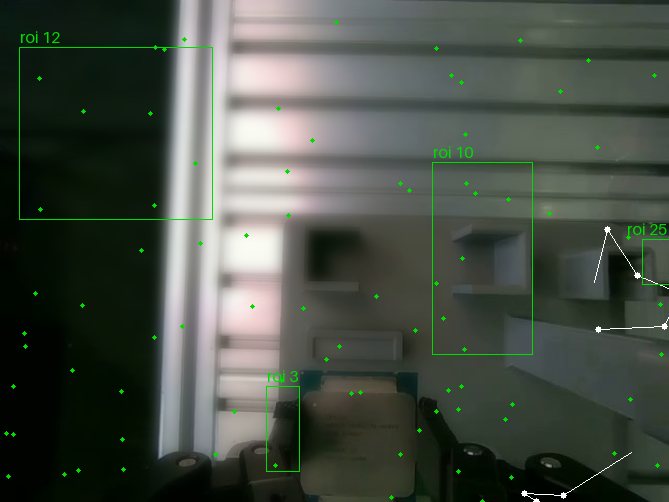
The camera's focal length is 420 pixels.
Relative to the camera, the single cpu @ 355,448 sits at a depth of 144 mm.
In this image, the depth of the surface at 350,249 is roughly 267 mm.
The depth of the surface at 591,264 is 233 mm.
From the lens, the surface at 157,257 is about 1118 mm away.
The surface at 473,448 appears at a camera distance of 106 mm.
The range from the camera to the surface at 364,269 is 266 mm.
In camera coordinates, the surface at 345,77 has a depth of 281 mm.
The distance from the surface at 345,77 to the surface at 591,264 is 193 mm.
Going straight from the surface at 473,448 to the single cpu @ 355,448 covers 50 mm.
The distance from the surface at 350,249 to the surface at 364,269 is 16 mm.
